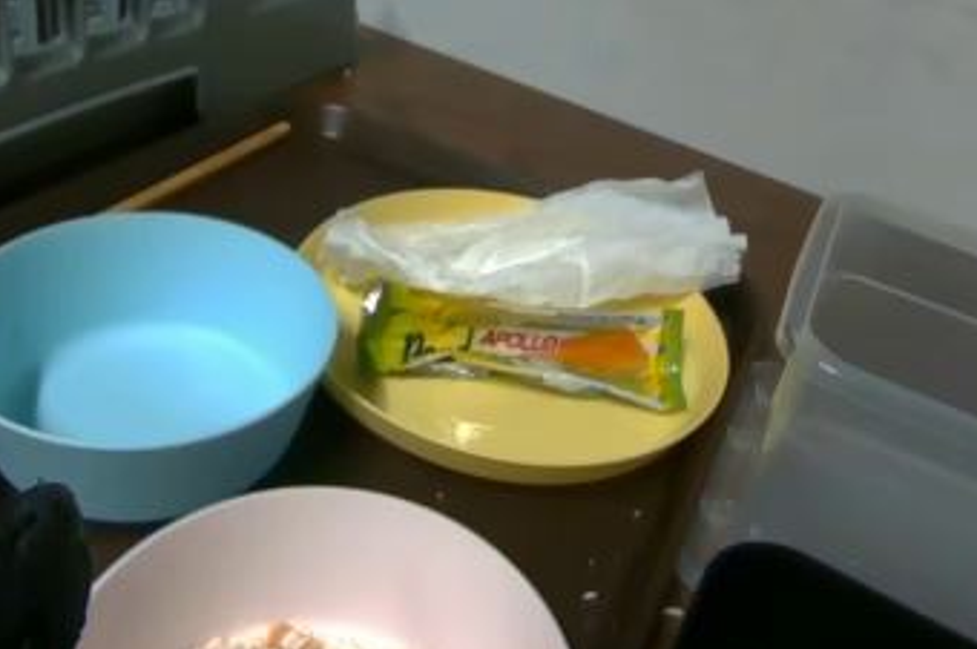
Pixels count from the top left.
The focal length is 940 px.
Fingertips: closer than 15 inches to the white bowl near (317, 555)? Answer yes or no.
Answer: yes
I need the approach-axis distance from the fingertips to the blue bowl near (136, 331).
Answer: 8.9 inches
Would moving the gripper 4 inches in its pointing direction leave it still before the yellow plate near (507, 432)? Answer yes or no.
Answer: yes
What's the horizontal offset of the yellow plate from the tool tip in this view?
Answer: 0.5 inches left
